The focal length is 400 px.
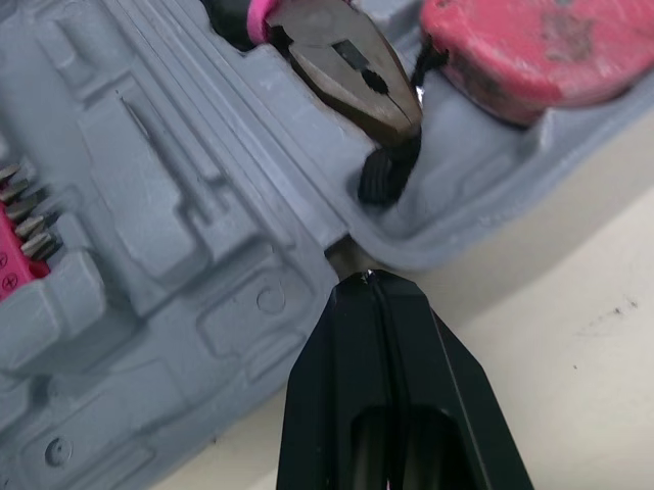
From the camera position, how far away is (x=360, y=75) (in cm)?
10.9

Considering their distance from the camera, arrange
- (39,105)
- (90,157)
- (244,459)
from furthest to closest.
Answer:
(39,105), (90,157), (244,459)

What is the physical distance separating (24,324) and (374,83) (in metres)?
0.112

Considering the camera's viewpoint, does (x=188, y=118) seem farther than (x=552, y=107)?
Yes

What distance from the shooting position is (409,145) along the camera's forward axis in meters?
0.106

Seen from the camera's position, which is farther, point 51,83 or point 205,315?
point 51,83

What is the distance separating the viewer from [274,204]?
0.362 ft

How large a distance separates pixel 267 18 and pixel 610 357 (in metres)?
0.135

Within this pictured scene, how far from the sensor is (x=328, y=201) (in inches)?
4.06

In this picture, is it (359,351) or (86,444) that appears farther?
(86,444)

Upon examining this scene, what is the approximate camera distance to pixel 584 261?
4.40 inches

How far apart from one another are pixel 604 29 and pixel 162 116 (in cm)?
12.6

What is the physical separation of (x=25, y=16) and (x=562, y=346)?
0.748 feet

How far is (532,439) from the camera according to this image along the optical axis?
101mm

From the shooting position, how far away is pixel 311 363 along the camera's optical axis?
68 millimetres

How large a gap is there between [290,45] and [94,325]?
3.70 inches

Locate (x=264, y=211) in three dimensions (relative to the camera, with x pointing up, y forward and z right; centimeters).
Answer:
(0.9, 11.0, -1.8)

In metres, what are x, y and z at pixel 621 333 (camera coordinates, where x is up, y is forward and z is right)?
(-0.024, 0.107, 0.079)

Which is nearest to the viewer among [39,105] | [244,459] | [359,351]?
[359,351]

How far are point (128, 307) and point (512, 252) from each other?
107 millimetres

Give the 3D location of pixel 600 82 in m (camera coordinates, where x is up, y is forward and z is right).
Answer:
(0.038, 0.093, 0.064)

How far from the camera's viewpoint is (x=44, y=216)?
12.6cm

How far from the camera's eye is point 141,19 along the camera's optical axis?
0.143 m
